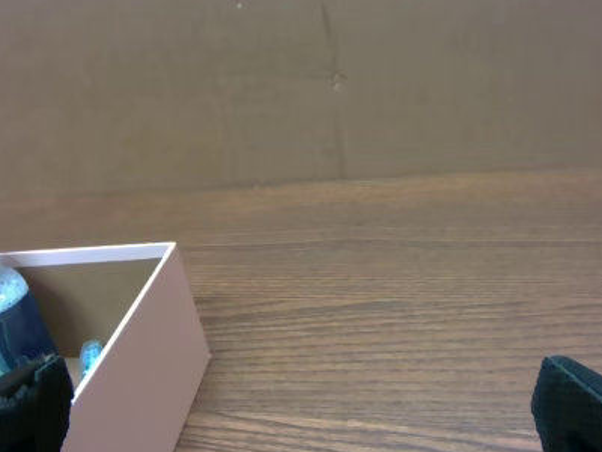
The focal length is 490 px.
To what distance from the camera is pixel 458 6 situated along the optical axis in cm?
51.2

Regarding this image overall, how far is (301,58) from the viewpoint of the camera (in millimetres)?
570

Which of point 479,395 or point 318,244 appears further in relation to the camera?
point 318,244

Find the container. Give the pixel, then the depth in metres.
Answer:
(157, 351), 0.294 metres

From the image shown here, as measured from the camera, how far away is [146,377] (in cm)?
28.0

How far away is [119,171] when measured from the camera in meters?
0.70

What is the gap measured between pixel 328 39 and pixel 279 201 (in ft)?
0.66

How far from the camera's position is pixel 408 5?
0.52 metres

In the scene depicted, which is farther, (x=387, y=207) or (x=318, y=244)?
(x=387, y=207)

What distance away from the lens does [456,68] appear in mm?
544

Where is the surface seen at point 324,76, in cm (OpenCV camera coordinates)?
(2.8, -17.9, 57.5)

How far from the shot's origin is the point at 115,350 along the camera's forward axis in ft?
0.82

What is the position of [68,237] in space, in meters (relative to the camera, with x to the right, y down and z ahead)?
(-0.291, 0.014, 0.608)

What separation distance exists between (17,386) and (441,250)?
16.66 inches

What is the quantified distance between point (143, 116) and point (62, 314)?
1.130 feet

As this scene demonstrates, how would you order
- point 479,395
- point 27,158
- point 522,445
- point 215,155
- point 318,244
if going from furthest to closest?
point 27,158 → point 215,155 → point 318,244 → point 479,395 → point 522,445

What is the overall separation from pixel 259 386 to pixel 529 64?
440 millimetres

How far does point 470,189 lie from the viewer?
0.56m
